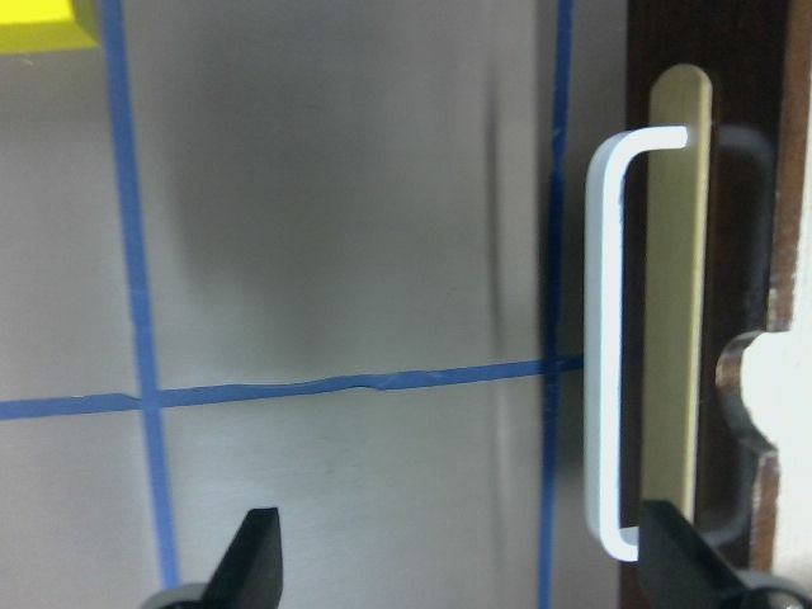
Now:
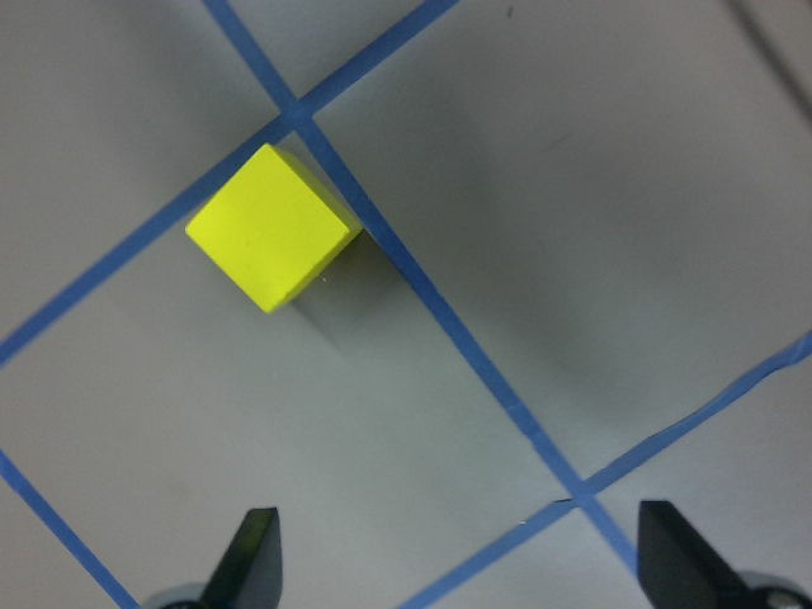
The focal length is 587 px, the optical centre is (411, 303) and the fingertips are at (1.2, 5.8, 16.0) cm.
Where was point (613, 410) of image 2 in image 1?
[223, 348]
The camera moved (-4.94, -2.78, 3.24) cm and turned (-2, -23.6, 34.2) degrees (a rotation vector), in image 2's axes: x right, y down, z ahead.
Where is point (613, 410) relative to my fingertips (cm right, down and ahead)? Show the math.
In image 1: (223, 348)
Lens distortion: small
Without the rotation = (223, 348) rotated by (2, 23.6, -34.2) degrees = (507, 352)
Parallax in x = 507 - 613 = -106 px
Pixels from centre = 507 - 411 = 96 px
Depth = (focal length * move right - pixels from centre * move ahead) / parallax = (587 * (-4.94) - 96 * 3.24) / (-106) = (-2899.78 - 311.04) / (-106) = -3210.82 / (-106) = 30.3 cm
Right of the camera = (x - centre x) * depth / focal length = (613 - 411) * 30.3 / 587 = 10.4 cm
Down from the camera = (y - centre y) * depth / focal length = (410 - 303) * 30.3 / 587 = 5.5 cm
From the fingertips = (right, down, depth) - fingertips = (10.4, 5.5, 30.3) - (1.2, 5.8, 16.0) = (9.2, -0.3, 14.3) cm
Would the fingertips close on that exact spot? no
